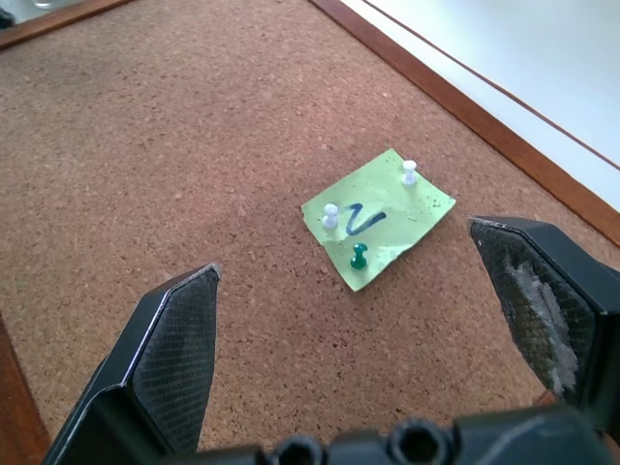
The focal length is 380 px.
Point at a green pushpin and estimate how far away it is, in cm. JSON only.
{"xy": [358, 262], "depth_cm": 19.3}
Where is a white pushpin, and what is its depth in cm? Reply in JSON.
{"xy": [330, 220], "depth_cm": 20.5}
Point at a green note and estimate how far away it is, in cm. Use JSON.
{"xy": [401, 212], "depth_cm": 20.9}
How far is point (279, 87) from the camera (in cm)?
24.7
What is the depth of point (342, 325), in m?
0.182
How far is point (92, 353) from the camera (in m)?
0.167
